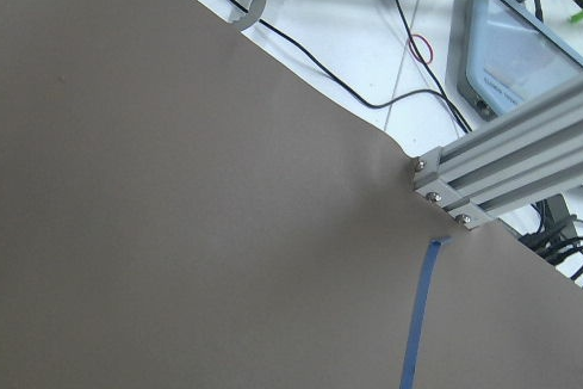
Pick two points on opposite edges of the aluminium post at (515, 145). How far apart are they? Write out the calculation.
Real size ≈ 6.4 cm
Endpoints: (501, 117), (542, 198)
Size in pixels = √((542 - 501)² + (198 - 117)²) = 91 px
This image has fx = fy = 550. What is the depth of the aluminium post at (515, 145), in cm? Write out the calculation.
Depth = focal length × real size / size in pixels = 550 × 6.4 / 91 = 38.7 cm
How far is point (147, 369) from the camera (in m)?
0.281
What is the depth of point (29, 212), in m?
0.277
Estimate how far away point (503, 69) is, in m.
0.718
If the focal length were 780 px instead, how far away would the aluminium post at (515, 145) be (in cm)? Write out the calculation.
Depth = focal length × real size / size in pixels = 780 × 6.4 / 91 = 54.9 cm
